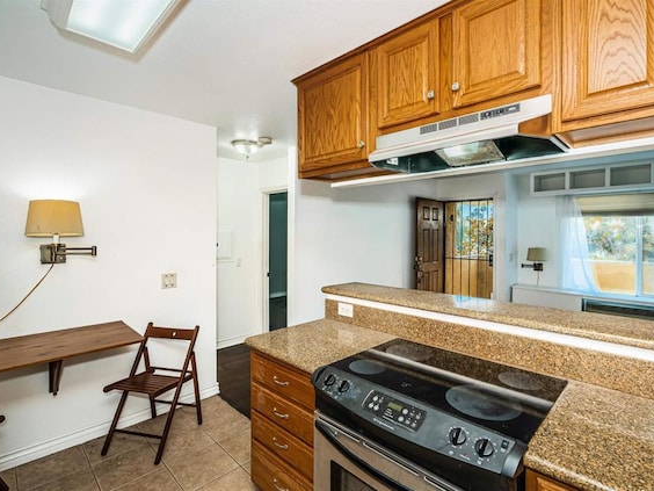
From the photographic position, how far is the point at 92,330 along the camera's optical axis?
2.44m

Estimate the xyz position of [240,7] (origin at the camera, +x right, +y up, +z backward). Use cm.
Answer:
(-36, 100, -150)

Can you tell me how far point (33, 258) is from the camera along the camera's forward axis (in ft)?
7.68

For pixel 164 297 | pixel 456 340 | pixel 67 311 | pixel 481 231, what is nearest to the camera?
pixel 456 340

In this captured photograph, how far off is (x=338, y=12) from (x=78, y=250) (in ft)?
7.45

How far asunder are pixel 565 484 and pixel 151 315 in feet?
9.26

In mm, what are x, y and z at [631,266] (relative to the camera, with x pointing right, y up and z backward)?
(3961, -272, -4391)

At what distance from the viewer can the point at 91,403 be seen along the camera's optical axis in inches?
101

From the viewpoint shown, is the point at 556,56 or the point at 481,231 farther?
the point at 481,231

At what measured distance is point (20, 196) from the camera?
2307mm

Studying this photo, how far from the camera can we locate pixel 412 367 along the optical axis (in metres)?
1.46

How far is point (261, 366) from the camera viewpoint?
6.00ft

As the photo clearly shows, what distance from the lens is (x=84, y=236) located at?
99.8 inches

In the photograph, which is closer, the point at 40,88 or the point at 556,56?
the point at 556,56

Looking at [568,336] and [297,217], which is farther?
[297,217]

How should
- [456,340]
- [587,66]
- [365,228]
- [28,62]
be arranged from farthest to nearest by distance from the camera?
[365,228], [28,62], [456,340], [587,66]

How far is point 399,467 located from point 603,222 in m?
5.05

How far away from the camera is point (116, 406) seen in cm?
270

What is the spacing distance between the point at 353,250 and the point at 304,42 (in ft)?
7.93

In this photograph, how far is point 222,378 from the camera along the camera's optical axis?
3.61m

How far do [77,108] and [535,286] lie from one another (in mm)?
5655

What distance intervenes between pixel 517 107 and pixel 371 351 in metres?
1.20

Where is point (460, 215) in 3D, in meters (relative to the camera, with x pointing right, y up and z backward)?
(2.13, 0.48, -5.47)
